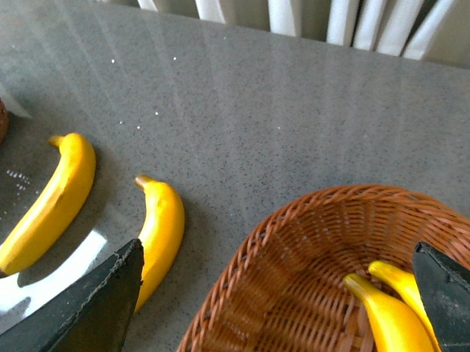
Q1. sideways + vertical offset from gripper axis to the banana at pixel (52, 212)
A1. Left 220 mm, down 134 mm

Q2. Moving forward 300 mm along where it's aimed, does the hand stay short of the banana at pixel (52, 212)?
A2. No

